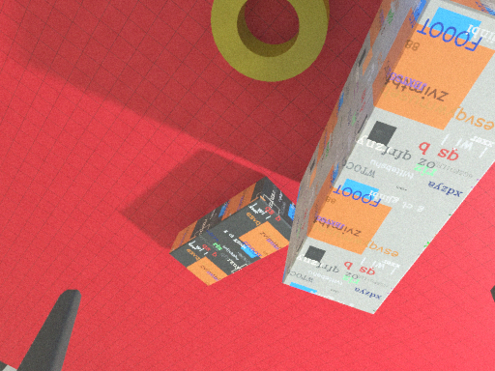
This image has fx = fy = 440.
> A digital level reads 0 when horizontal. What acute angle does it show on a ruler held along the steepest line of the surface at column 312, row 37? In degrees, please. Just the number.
0
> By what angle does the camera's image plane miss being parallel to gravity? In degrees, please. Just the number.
51
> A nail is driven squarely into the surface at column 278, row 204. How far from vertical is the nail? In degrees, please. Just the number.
90
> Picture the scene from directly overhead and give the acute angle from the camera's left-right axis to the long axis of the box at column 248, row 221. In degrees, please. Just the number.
44
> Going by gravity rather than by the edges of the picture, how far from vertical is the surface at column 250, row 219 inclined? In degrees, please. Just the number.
90
